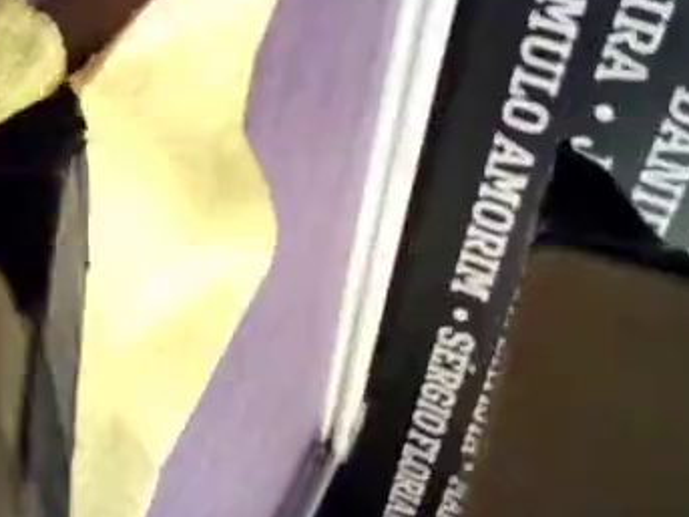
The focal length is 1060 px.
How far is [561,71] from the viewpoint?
2.051 ft

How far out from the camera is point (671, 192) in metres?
0.65

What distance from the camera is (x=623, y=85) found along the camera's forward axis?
0.61 m

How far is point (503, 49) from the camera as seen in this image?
62.9 cm

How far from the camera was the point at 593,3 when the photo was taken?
58.8cm

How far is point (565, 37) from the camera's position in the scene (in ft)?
2.00
